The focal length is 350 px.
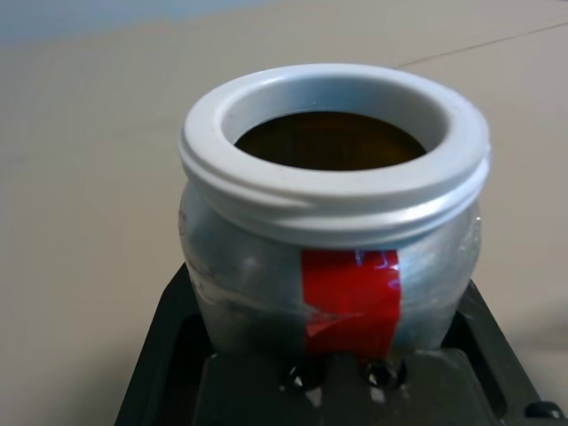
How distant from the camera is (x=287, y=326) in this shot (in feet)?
0.207

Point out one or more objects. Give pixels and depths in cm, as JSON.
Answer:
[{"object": "uncapped bottle", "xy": [333, 214], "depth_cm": 5.6}]

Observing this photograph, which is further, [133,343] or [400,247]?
[133,343]

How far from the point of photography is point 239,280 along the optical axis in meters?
0.065

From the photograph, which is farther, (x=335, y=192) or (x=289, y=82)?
(x=289, y=82)

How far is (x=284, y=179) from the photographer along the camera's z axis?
56mm

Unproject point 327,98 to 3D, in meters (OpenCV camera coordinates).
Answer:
(0.010, -0.029, 0.086)

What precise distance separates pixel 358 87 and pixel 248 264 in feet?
0.165

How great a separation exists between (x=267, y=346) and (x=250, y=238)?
2.3 cm

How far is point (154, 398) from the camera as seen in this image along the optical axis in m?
0.068

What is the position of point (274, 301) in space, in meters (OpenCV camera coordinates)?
(-0.002, 0.016, 0.062)

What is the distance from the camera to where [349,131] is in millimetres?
90

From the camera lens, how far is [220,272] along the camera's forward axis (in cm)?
6.6

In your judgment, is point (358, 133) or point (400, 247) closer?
point (400, 247)

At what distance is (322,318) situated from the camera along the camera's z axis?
0.198 ft

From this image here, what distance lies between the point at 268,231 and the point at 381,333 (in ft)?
0.092

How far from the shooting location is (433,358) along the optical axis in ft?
0.203
